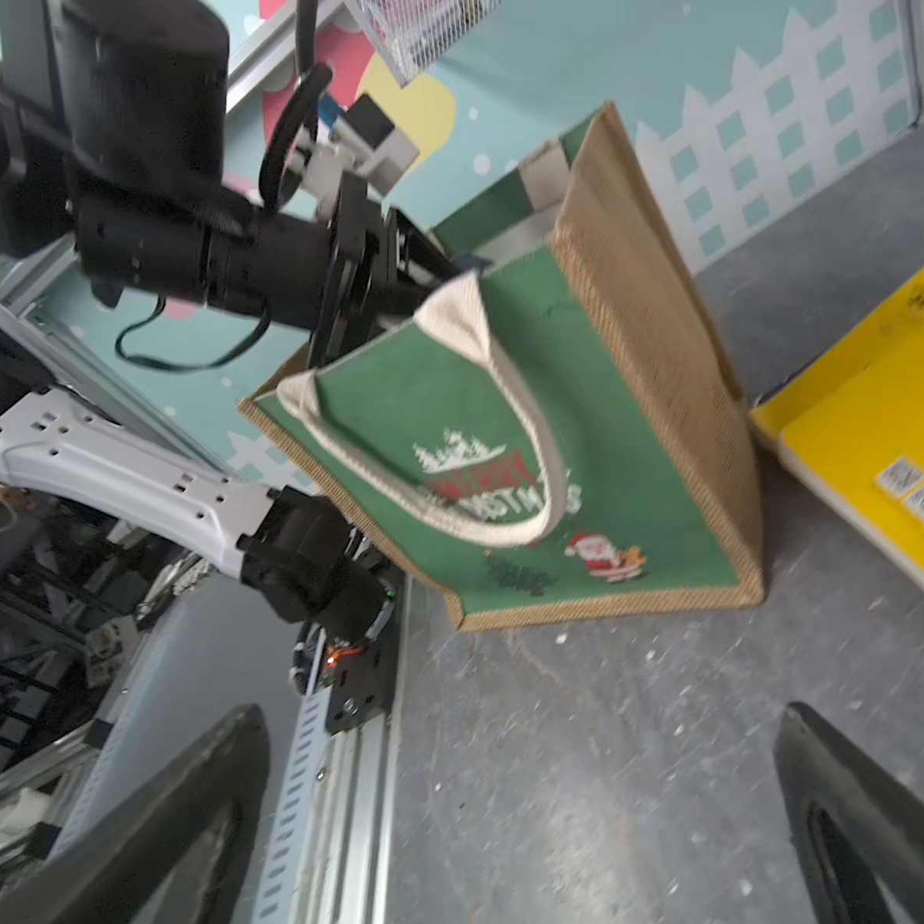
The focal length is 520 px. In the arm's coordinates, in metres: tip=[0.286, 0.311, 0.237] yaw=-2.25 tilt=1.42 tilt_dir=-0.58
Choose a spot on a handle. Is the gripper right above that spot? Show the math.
Handle: pixel (528, 413)
Spot straight below the gripper: below the picture
Gap right in the picture ≈ -0.020 m
Gap up in the picture ≈ 0.160 m
Picture right, in the arm's axes = (cos(yaw), sin(yaw)) = (cos(-2.25), sin(-2.25)) = (-0.628, -0.778)
Picture up, in the arm's axes = (-sin(yaw), cos(yaw)) = (0.778, -0.628)
Move = gap right × picture right + gap up × picture up = -0.020 × (-0.628, -0.778) + 0.160 × (0.778, -0.628) = (0.137, -0.085) m
Goal = tip + move = (0.286, 0.311) + (0.137, -0.085) = (0.423, 0.226) m
Length of the move = √(0.137² + (-0.085)²) = 0.161 m
Lined up (within 0.02 m)? 0.161 ≥ 0.02, so no
